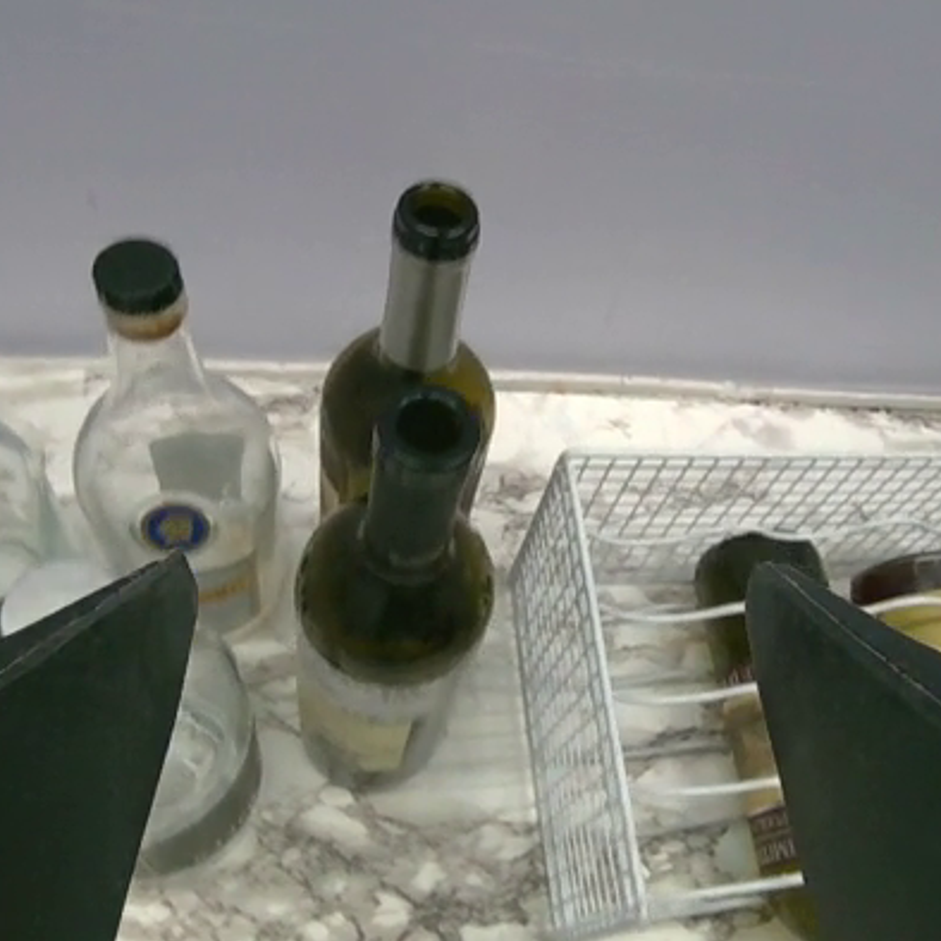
required jaw opening for the dark cap located at (134, 273): 0.028 metres.
distance from camera to the wine bottle located at (416, 347): 0.342 metres.
the dark cap located at (134, 273) depth value: 0.315 metres.
measured distance the wine bottle located at (416, 347) to the dark cap located at (134, 273): 0.099 metres.
